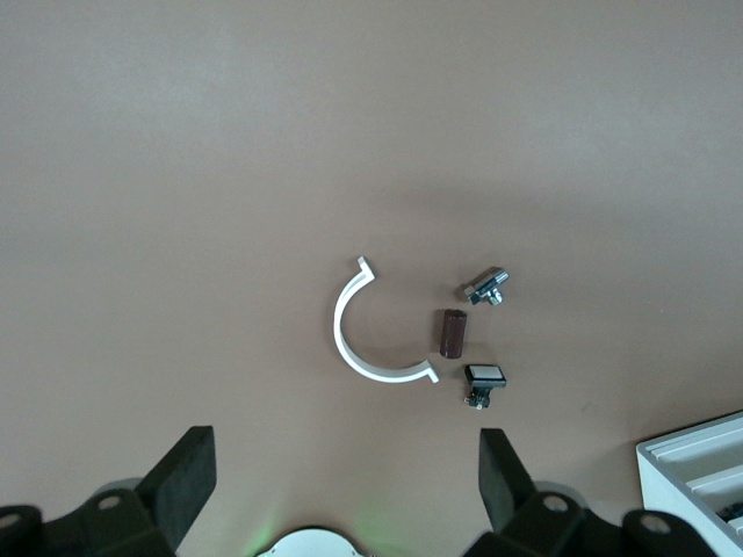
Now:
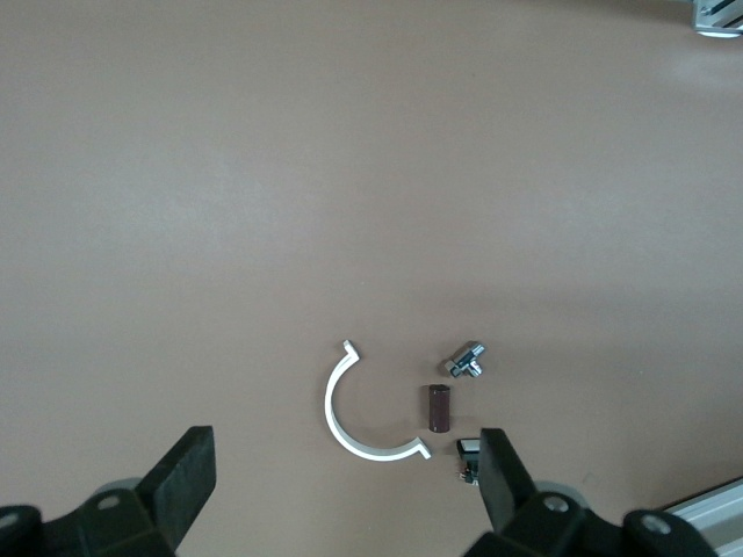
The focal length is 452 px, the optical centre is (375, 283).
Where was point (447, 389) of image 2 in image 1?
[464, 315]
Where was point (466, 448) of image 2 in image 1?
[475, 375]
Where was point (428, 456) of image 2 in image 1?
[436, 380]
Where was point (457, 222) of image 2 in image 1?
[499, 131]
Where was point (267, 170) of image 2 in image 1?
[281, 46]
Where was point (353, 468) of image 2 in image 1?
[359, 388]
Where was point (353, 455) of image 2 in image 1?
[360, 375]
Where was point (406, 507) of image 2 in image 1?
[408, 426]
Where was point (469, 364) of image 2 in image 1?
[490, 292]
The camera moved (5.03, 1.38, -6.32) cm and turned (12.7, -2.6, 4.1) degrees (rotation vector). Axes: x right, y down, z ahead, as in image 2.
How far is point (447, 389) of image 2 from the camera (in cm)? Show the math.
In image 1: (464, 315)
Lens distortion: small
Without the rotation = (464, 315) rotated by (-12.7, 2.6, -4.1) degrees = (496, 412)
Parallax in x = 496 − 447 = 49 px
Pixels from centre = 496 − 375 = 121 px
Depth = (focal length × move right − pixels from centre × move ahead) ÷ parallax = (452 × 5.03 − 121 × (-6.32)) ÷ 49 = (2273.56 − (-764.72)) ÷ 49 = 3038.28 ÷ 49 = 62.0 cm
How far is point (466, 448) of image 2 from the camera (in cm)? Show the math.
In image 1: (475, 375)
Lens distortion: small
Without the rotation = (475, 375) rotated by (-12.7, 2.6, -4.1) degrees = (516, 479)
Parallax in x = 516 − 466 = 50 px
Pixels from centre = 516 − 375 = 141 px
Depth = (focal length × move right − pixels from centre × move ahead) ÷ parallax = (452 × 5.03 − 141 × (-6.32)) ÷ 50 = (2273.56 − (-891.12)) ÷ 50 = 3164.68 ÷ 50 = 63.3 cm
